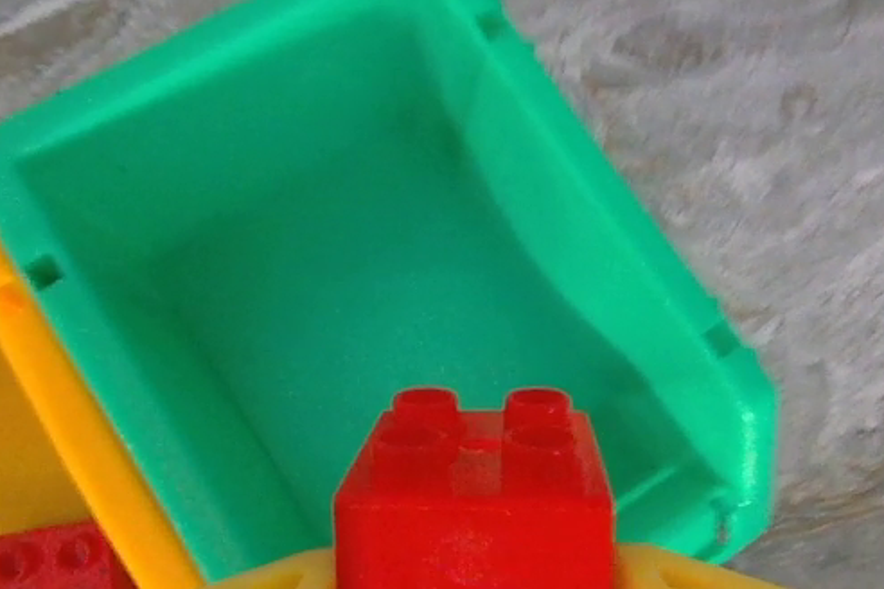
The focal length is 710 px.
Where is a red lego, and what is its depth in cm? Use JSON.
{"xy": [471, 516], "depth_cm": 7.6}
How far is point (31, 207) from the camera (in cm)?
14.7
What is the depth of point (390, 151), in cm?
23.3
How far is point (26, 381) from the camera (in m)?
0.143
